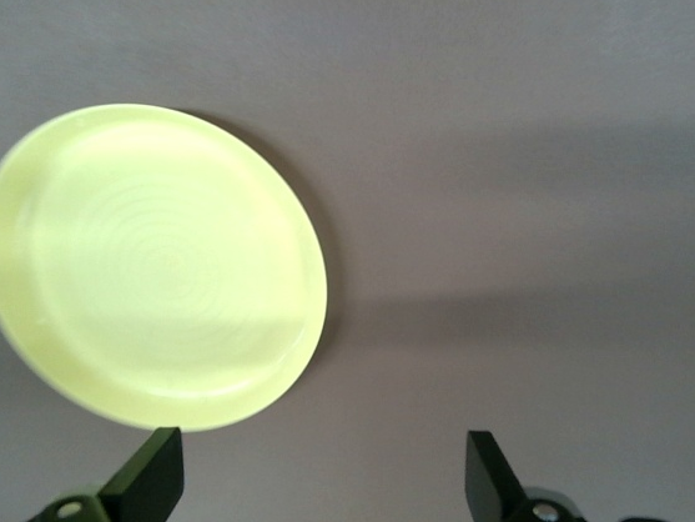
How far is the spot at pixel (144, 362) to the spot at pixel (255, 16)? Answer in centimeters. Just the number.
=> 20.4
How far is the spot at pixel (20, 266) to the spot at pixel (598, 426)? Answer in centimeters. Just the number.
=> 35.2
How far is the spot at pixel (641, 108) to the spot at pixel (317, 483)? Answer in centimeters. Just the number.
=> 29.1
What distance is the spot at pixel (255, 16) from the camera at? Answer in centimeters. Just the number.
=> 22.9
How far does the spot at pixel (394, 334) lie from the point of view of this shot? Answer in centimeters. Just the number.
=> 28.0
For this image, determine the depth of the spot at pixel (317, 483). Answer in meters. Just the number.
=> 0.321
